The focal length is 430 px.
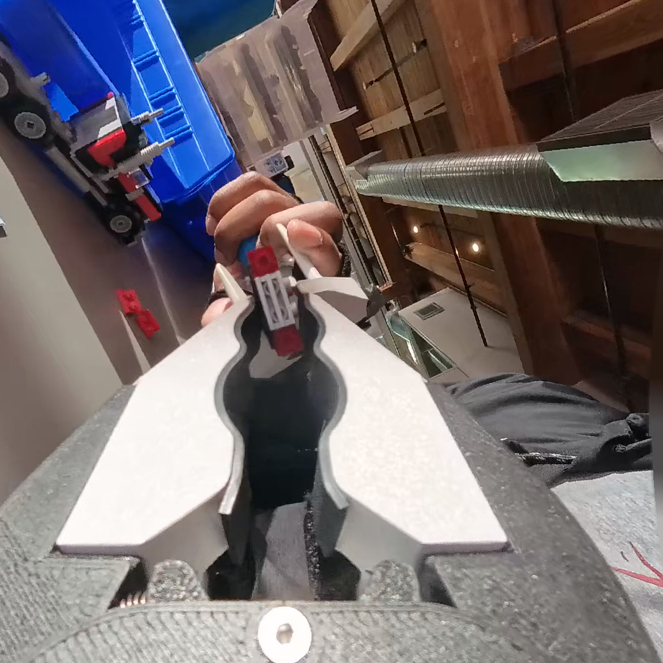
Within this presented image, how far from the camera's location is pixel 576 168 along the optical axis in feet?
7.680

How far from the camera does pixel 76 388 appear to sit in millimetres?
170

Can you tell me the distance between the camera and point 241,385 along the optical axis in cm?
10.4

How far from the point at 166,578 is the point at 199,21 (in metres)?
0.726

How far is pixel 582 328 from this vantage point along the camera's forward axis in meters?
4.264

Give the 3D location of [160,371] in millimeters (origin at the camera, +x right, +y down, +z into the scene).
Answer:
(-40, 9, 94)

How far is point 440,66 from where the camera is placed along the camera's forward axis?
3.829m

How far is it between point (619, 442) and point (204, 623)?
30.8 centimetres

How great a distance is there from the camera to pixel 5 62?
201 mm

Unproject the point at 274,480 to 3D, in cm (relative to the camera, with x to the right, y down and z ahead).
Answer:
(-5.0, 12.6, 35.5)

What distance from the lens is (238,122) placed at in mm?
1712

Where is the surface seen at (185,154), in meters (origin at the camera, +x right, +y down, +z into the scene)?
(-0.138, -0.165, 0.394)

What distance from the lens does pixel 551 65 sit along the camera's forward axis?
128.00 inches

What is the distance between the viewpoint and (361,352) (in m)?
0.106

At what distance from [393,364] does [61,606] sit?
0.251 feet
